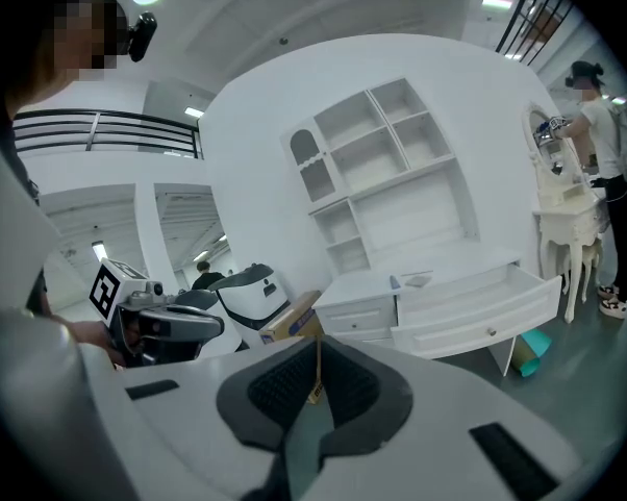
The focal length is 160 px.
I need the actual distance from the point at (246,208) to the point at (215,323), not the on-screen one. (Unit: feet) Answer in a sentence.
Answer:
I'd say 5.8 ft.
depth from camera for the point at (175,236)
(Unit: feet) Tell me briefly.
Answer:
About 10.7 ft.
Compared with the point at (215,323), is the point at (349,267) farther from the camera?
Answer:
Yes.
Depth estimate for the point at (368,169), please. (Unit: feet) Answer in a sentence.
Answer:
The point at (368,169) sits about 3.6 ft away.
